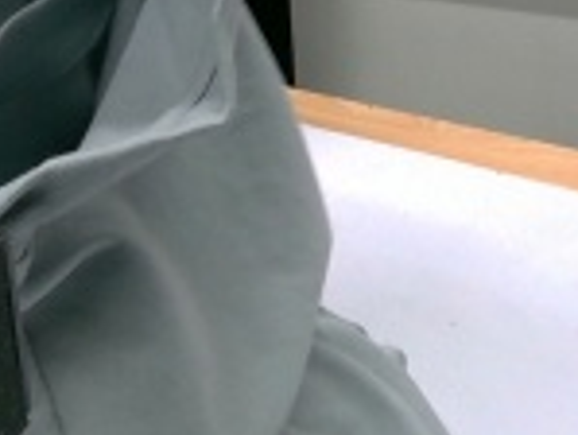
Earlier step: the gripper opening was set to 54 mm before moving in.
Can you see whether point [405, 79] or the garment at pixel [157, 316] is farther from the camera?
Answer:
Point [405, 79].
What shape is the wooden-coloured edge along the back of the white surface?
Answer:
It is a long, straight, narrow strip.
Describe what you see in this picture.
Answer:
A close view shows draped grey-green fabric in front of a white surface with a light wood-coloured edge, with a grey area behind it.
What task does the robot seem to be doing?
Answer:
Probably handling or folding cloth
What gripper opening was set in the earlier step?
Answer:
The gripper opening was set to 54 mm.
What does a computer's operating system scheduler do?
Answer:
It decides which process or thread gets to run on the processor and when.
